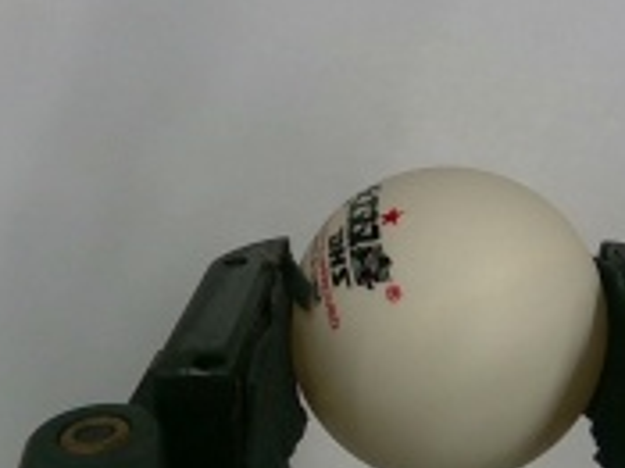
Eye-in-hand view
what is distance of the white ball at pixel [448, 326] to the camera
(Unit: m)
0.079 metres.
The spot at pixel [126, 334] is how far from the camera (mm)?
223 millimetres.
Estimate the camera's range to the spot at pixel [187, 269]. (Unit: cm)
22.5 centimetres.
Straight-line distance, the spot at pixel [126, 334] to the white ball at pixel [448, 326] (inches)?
6.3 inches.
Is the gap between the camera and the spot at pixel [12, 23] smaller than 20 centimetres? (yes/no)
No.
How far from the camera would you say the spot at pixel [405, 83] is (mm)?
233 millimetres.
